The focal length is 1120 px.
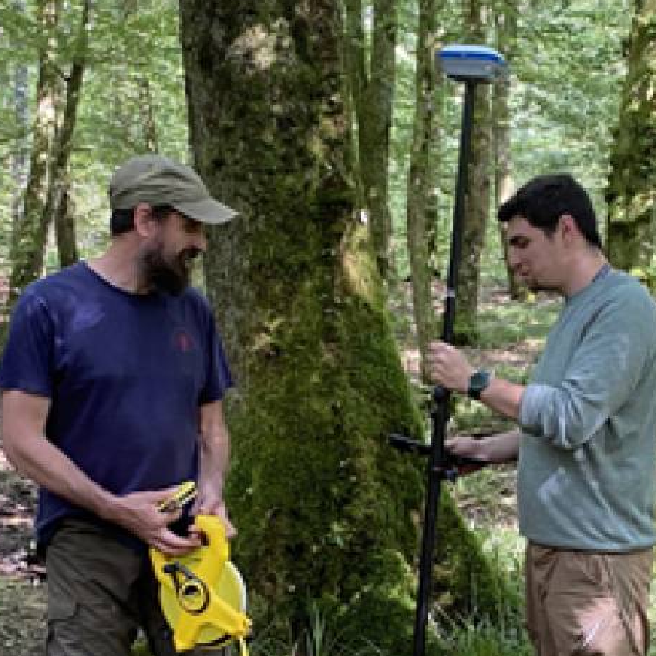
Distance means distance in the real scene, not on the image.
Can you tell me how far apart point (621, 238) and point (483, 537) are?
6.67 ft

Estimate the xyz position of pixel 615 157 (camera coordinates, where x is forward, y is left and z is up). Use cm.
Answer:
(599, -155, 92)

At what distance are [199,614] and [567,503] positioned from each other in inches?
42.6

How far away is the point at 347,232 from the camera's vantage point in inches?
188

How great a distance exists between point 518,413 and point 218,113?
2.15m

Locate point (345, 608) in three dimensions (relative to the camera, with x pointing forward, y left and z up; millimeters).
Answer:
(4532, -72, -1121)

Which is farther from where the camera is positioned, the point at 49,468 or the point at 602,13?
the point at 602,13

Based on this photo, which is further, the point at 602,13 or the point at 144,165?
the point at 602,13

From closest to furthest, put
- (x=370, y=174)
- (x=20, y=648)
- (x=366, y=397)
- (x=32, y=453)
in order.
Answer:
(x=32, y=453) < (x=366, y=397) < (x=20, y=648) < (x=370, y=174)

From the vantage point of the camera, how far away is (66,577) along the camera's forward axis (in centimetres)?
317

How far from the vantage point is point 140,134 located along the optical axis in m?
21.6

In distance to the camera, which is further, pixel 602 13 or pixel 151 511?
pixel 602 13

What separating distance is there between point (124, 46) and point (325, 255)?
1123cm

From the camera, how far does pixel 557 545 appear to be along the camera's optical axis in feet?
10.6

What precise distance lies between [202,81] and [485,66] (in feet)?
5.74

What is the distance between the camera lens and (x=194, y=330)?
3.34m

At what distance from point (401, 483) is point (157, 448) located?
1.77 meters

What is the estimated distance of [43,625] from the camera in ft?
21.2

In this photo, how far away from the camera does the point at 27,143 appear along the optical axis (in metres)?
21.6

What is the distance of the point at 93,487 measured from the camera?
305cm

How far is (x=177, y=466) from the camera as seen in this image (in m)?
3.24

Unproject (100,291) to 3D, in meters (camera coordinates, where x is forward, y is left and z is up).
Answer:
(3.15, 0.63, 0.10)

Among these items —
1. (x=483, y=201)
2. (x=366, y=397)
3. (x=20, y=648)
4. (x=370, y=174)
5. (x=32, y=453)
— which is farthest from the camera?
(x=483, y=201)
